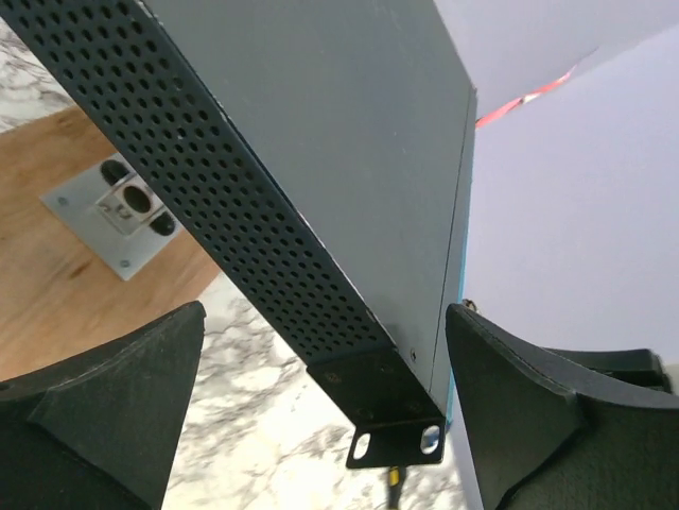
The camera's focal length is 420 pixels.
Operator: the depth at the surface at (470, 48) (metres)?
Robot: About 0.681 metres.
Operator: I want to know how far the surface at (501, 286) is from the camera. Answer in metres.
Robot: About 0.809 metres.
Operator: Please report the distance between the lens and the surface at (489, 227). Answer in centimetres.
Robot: About 83.9 centimetres.
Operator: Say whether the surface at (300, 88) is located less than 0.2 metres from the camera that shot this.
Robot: Yes.
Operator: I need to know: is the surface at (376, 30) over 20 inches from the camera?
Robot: No.
